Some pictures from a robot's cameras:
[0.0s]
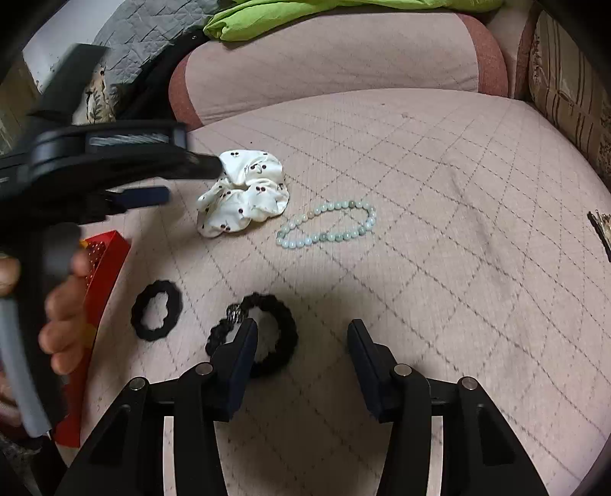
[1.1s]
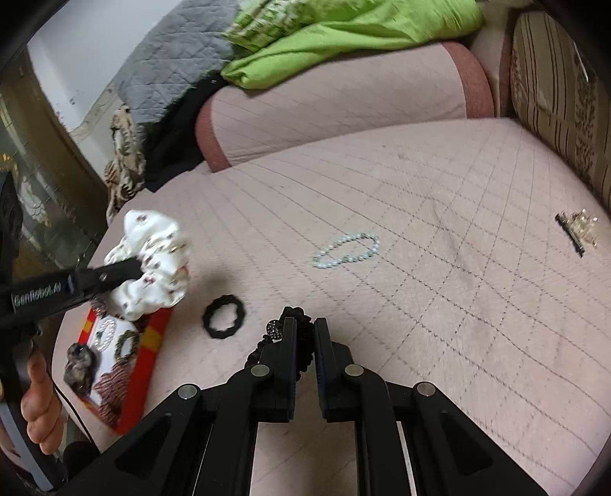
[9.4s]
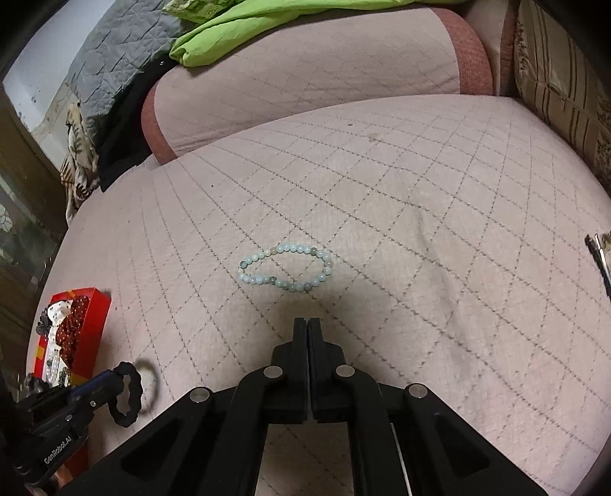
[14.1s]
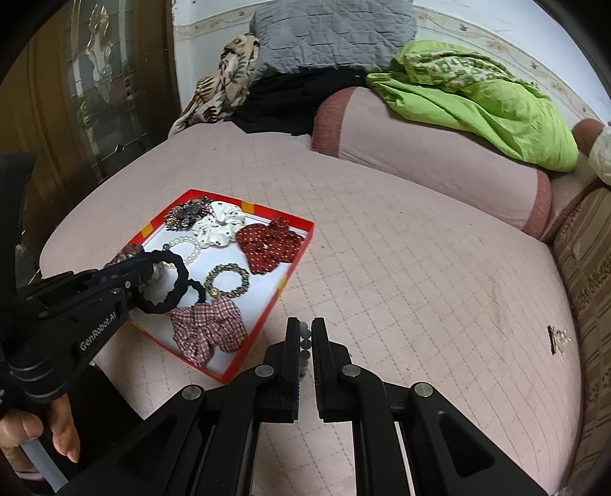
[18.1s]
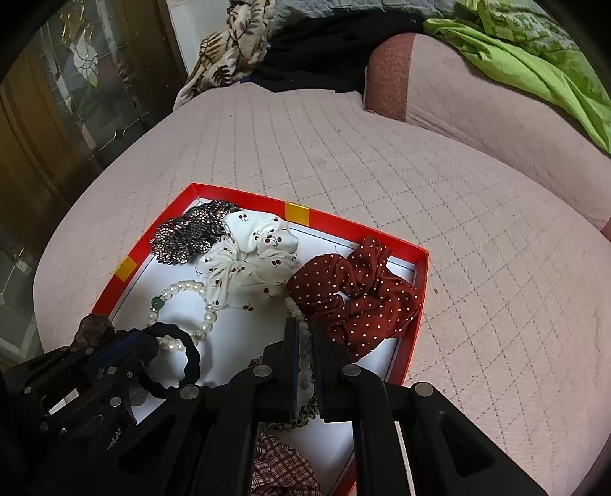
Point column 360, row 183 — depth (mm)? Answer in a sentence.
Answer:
Point column 360, row 183 lies at roughly 266 mm from the camera.
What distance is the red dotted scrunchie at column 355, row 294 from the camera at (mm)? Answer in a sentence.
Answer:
The camera depth at the red dotted scrunchie at column 355, row 294 is 165 mm.
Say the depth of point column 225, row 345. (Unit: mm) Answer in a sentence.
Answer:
In this image, the depth of point column 225, row 345 is roughly 168 mm.
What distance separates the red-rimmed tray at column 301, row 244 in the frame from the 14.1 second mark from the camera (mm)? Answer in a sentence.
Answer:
The camera depth at the red-rimmed tray at column 301, row 244 in the frame from the 14.1 second mark is 332 mm.
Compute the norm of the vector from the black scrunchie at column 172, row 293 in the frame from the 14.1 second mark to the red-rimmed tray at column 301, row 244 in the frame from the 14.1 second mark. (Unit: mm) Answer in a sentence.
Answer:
Taking depth into account, the black scrunchie at column 172, row 293 in the frame from the 14.1 second mark and the red-rimmed tray at column 301, row 244 in the frame from the 14.1 second mark are 206 mm apart.
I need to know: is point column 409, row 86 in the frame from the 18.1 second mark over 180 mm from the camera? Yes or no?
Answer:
yes
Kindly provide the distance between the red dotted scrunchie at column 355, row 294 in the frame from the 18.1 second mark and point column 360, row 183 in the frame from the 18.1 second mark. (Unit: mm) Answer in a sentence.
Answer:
The estimated distance from point column 360, row 183 in the frame from the 18.1 second mark to the red dotted scrunchie at column 355, row 294 in the frame from the 18.1 second mark is 160 mm.
